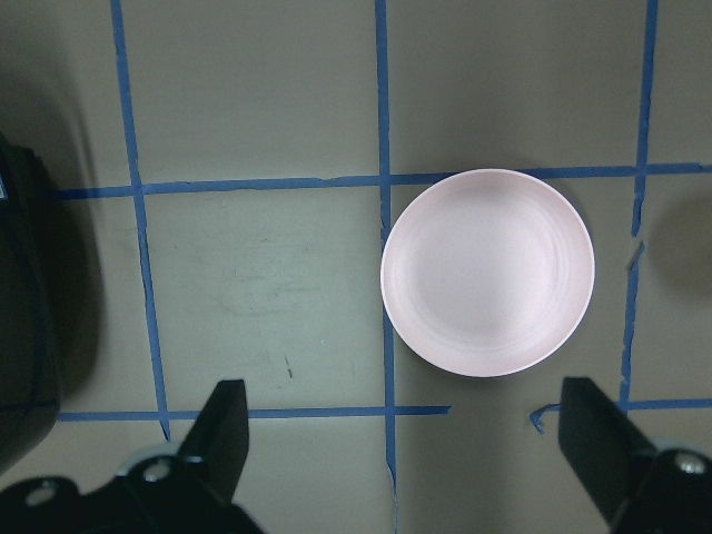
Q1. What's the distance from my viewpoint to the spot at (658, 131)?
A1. 480 millimetres

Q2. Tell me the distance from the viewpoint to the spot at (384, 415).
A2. 545 millimetres

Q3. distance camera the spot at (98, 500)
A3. 100 millimetres

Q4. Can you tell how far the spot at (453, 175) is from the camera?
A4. 493 millimetres

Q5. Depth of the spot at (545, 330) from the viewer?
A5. 509 millimetres

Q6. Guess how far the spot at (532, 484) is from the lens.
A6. 556 millimetres

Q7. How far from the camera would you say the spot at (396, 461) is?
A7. 555 millimetres

